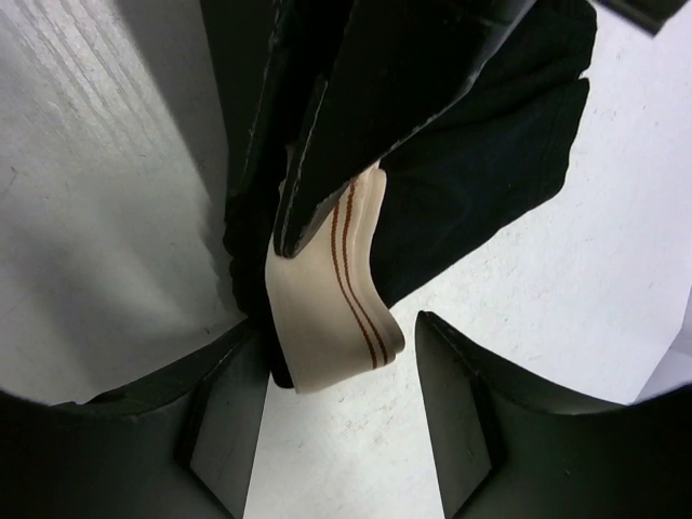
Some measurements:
| the spot at (236, 155) camera range | 4.0 in |
| distance camera to the spot at (675, 347) | 28.2 in |
| measured depth of the spot at (222, 58) | 3.3 in |
| measured depth of the spot at (415, 305) | 8.3 in |
